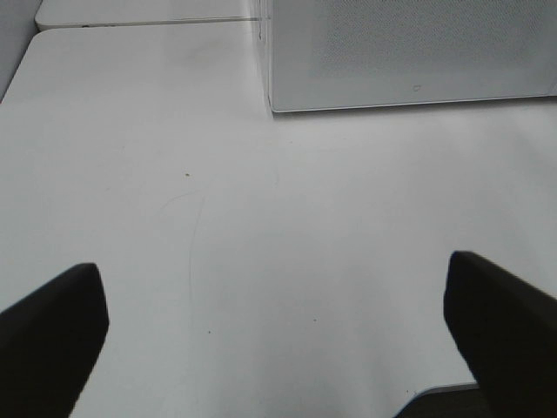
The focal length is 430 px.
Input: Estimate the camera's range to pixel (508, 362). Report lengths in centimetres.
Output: 9.4
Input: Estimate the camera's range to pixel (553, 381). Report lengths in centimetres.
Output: 8.0
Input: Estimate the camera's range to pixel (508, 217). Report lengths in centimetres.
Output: 44.8
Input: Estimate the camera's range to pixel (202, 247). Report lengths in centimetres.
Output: 42.6
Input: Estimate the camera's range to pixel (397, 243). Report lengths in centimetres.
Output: 42.8
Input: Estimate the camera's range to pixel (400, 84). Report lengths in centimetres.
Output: 51.9
